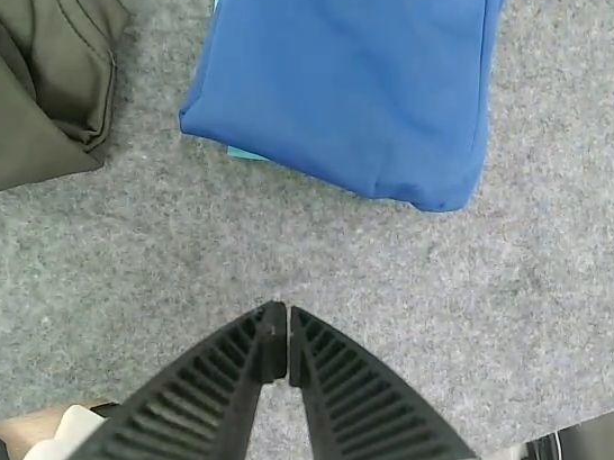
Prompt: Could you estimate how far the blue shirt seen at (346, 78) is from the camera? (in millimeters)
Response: Approx. 238 millimeters

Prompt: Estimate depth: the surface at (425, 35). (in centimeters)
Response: Approx. 24.5 centimeters

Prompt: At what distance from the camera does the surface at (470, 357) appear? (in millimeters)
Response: Approx. 311 millimeters

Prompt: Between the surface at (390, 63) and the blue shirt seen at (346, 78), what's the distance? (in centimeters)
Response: Approx. 2.3 centimeters

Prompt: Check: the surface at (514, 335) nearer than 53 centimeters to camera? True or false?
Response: True

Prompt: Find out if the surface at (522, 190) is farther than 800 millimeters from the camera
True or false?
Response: False

